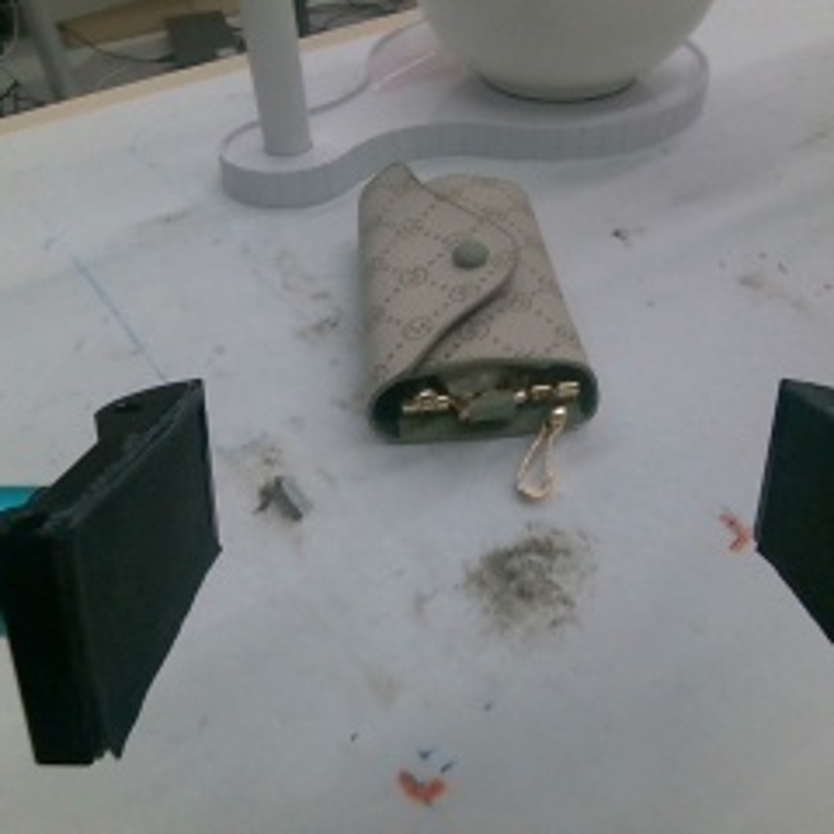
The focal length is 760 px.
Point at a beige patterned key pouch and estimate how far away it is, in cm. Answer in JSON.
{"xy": [477, 366], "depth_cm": 19.9}
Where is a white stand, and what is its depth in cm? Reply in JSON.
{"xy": [418, 112], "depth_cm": 33.4}
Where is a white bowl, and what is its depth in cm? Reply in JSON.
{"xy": [561, 50], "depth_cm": 30.6}
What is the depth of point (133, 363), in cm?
23.9
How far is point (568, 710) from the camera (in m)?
0.16
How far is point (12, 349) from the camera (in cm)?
24.5
